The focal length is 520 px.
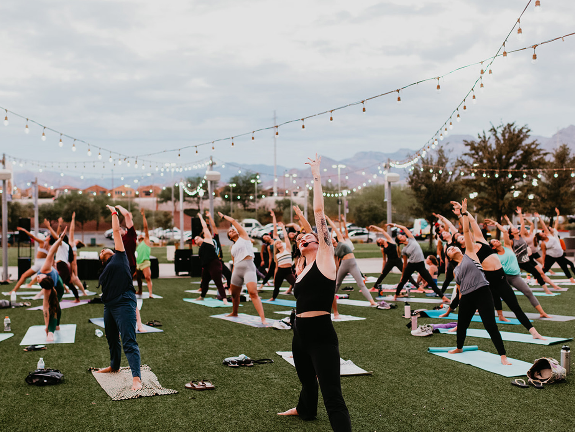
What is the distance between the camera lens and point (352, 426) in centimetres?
452

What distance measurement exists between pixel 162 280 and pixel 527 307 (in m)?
11.2

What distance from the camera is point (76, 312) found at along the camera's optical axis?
1084 cm

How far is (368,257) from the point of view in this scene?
1087 inches

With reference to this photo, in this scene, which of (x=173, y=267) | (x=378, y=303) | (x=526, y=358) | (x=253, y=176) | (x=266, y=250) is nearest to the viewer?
(x=526, y=358)

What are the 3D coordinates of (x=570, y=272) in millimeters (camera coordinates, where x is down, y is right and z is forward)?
(2007, 10149, 18779)

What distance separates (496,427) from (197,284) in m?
12.6

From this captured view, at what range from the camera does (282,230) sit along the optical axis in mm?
13344

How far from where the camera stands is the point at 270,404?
5048 millimetres

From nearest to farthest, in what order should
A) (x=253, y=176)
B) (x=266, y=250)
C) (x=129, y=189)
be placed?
1. (x=266, y=250)
2. (x=129, y=189)
3. (x=253, y=176)

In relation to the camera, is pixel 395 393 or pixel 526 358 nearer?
pixel 395 393

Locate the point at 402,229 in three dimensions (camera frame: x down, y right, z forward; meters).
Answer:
(0.31, 2.71, 12.28)

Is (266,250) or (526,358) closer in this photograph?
(526,358)

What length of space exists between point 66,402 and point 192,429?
1547 mm

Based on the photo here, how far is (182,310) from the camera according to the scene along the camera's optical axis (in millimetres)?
10884

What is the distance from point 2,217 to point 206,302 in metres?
9.85

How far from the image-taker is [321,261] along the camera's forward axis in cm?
405

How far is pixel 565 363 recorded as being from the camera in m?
5.87

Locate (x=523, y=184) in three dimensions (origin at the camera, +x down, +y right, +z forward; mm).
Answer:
(-1719, 12762, 28328)

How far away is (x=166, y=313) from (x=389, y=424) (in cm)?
693

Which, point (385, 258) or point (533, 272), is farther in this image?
point (385, 258)

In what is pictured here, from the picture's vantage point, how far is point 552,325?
8.81m

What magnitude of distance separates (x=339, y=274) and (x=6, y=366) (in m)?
6.58
